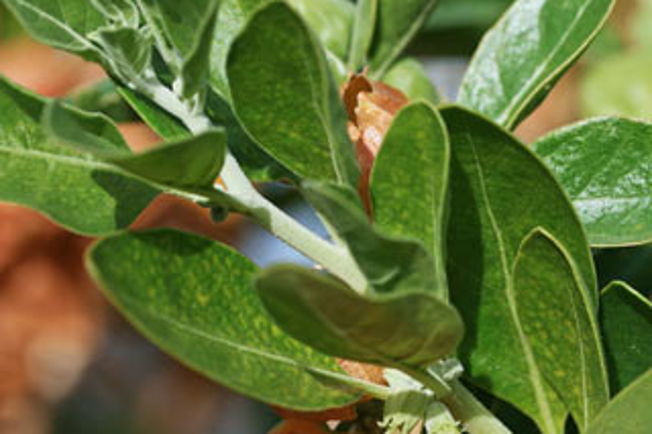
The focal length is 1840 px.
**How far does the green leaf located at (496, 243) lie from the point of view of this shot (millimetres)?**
Its depth is about 228 mm.

